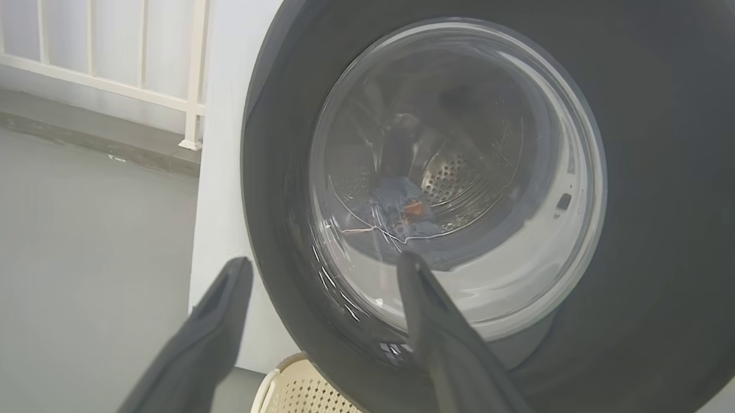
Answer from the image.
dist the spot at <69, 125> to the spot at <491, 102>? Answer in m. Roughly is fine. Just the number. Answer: 1.26
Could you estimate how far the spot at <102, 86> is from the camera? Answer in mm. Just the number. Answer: 1083
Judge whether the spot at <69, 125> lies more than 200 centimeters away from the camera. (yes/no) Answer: No.
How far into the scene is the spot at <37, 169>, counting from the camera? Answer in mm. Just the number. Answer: 905
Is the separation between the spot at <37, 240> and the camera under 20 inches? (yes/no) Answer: No.
